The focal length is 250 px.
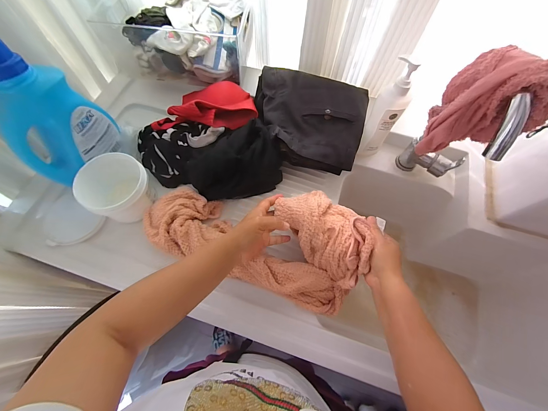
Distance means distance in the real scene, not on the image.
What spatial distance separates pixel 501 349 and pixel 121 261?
923 mm

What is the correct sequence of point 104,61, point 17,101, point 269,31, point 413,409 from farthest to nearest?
1. point 104,61
2. point 269,31
3. point 17,101
4. point 413,409

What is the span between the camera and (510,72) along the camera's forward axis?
0.304m

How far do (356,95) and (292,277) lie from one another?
0.422 meters

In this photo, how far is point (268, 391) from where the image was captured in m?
0.290

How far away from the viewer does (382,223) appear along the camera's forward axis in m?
0.448

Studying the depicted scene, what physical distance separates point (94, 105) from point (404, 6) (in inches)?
25.28

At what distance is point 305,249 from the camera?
0.457 m

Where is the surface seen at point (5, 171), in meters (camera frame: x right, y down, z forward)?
(-0.636, -0.080, 0.592)

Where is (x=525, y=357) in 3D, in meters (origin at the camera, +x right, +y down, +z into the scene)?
(0.543, 0.327, 0.538)

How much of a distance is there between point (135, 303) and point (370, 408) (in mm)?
1295

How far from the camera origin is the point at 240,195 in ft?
1.863

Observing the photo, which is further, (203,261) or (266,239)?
(266,239)

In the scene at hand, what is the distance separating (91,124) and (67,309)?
1.619 feet

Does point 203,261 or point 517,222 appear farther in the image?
point 517,222

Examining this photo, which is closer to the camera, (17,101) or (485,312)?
(17,101)

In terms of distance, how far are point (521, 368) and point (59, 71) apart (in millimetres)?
1094

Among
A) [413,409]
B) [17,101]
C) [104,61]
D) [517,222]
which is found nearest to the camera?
[413,409]

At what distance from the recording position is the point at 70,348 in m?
0.286

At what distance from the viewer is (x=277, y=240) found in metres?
0.477

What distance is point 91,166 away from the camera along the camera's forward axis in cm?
52.0

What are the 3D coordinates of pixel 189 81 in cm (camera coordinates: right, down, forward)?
(-23.6, -34.7, 70.1)

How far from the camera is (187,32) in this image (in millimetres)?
591
